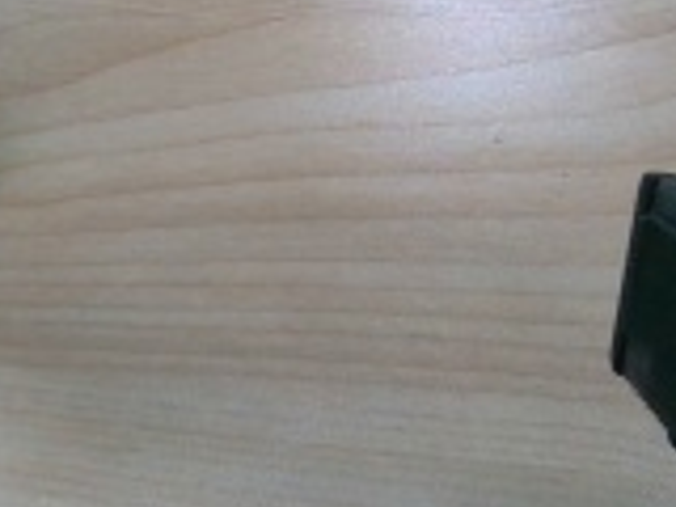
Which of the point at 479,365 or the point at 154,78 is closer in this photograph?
the point at 479,365

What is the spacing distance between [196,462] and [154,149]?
0.204 ft

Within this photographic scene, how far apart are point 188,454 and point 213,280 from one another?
30 millimetres

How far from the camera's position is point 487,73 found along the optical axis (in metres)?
0.17

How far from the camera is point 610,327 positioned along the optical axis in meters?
0.14

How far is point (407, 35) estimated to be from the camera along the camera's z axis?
183mm

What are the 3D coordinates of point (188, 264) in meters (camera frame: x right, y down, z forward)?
(-0.025, 0.002, 0.150)

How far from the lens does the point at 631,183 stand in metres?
0.16

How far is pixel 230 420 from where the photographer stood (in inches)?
5.21

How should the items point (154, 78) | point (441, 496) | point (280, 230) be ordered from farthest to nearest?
point (154, 78) > point (280, 230) > point (441, 496)

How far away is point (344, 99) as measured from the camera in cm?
17.2

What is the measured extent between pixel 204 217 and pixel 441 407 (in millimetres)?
50

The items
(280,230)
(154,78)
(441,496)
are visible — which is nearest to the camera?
(441,496)

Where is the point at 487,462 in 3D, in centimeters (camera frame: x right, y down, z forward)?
(1.9, 2.7, 12.9)

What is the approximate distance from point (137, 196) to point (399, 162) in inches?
1.81

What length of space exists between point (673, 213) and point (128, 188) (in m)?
0.10

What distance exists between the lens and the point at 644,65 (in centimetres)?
17.8

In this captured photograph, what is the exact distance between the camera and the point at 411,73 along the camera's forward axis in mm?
176

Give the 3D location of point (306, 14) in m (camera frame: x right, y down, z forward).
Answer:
(-0.007, -0.049, 0.188)

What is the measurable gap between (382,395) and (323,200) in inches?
1.47

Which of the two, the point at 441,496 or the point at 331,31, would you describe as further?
the point at 331,31

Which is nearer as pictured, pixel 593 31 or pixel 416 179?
pixel 416 179

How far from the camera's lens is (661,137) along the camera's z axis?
0.17 metres
